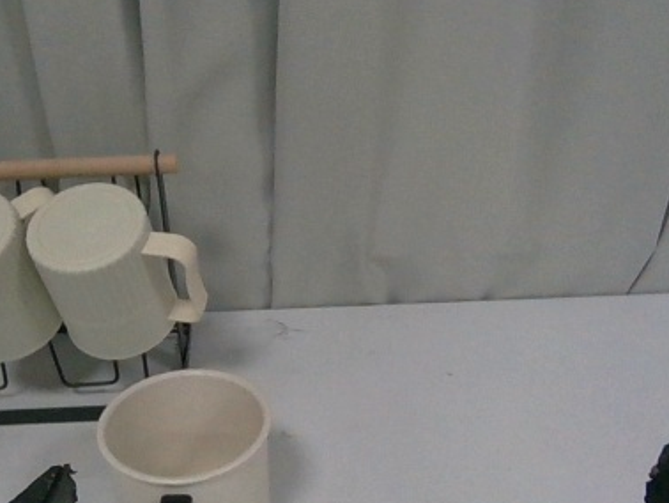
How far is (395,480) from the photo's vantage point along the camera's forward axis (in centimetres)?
45.1

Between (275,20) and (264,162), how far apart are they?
0.10 m

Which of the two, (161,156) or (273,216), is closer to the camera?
(161,156)

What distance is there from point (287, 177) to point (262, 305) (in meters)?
0.14

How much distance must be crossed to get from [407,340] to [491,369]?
7.3 centimetres

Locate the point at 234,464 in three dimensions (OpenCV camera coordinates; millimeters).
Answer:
(-50, 108, 346)

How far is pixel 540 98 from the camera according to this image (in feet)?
1.81

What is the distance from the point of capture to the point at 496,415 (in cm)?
51.4

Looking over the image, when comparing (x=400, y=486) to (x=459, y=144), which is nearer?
(x=400, y=486)

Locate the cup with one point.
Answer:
[190,472]

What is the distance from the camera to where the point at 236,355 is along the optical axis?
0.57m

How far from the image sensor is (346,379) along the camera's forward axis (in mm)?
547

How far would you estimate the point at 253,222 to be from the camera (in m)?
0.58

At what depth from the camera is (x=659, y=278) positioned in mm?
660

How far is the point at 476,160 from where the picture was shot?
1.881ft

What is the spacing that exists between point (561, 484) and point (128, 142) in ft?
1.27

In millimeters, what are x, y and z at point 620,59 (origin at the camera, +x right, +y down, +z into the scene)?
(205, -138, 539)

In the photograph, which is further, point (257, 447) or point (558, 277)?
point (558, 277)
